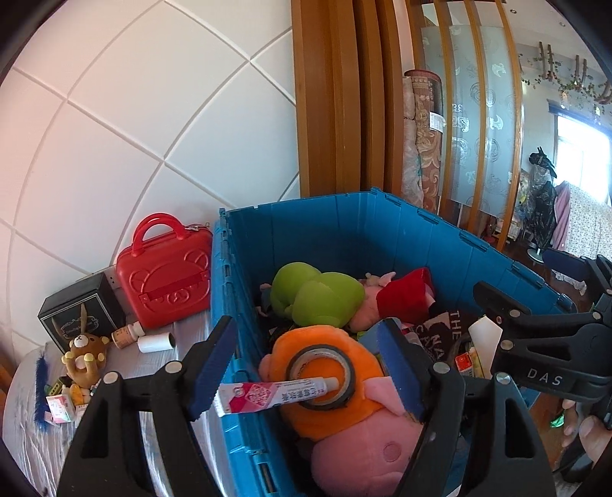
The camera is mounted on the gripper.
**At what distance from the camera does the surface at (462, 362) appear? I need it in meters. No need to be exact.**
Around 0.20 meters.

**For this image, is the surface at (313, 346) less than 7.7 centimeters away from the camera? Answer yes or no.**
no

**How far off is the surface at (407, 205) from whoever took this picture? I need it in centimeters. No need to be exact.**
The camera is 46 centimeters from the surface at (407, 205).

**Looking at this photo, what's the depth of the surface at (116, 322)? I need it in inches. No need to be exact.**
Approximately 20 inches.

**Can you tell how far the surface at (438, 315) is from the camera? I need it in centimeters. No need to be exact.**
Roughly 32 centimeters.

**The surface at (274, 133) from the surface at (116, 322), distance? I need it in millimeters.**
roughly 771 millimeters

